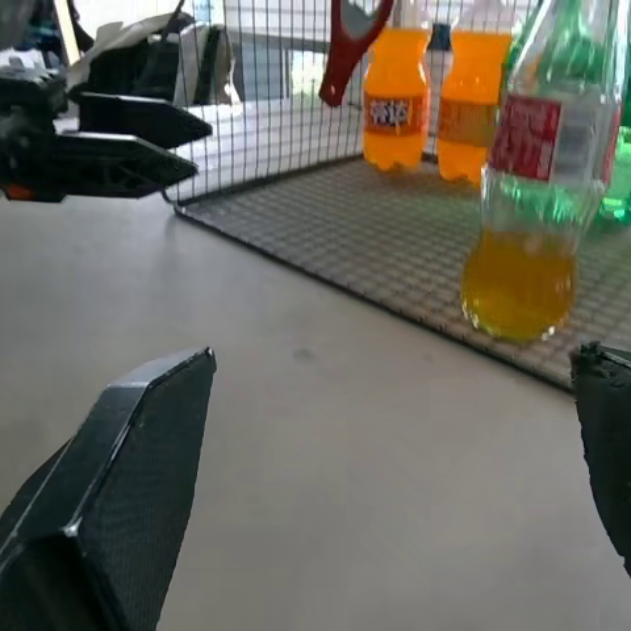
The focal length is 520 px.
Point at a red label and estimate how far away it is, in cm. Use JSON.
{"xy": [529, 124], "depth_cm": 21.3}
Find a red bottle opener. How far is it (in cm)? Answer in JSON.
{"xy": [354, 29], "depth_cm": 32.4}
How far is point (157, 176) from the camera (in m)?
0.273
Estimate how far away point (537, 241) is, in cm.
23.1
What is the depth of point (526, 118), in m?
0.213
